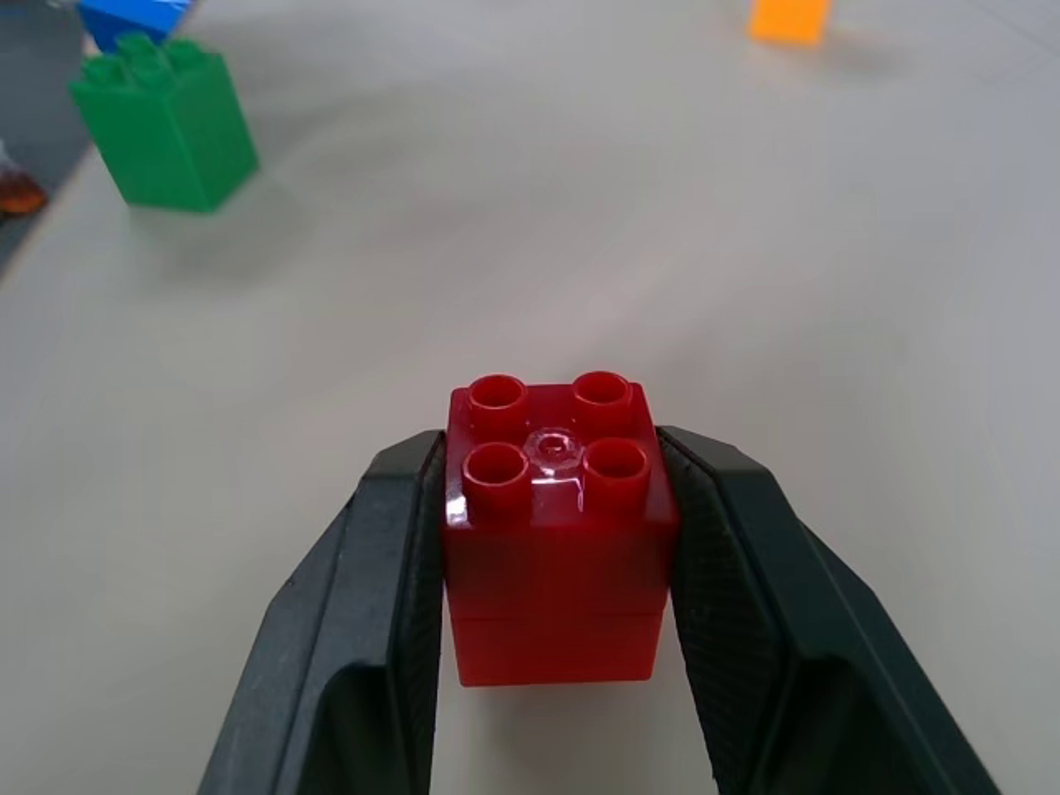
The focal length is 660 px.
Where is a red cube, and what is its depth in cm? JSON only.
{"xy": [560, 509], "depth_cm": 8.3}
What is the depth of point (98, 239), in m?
0.200
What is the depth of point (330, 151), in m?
0.232
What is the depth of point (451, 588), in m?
0.086
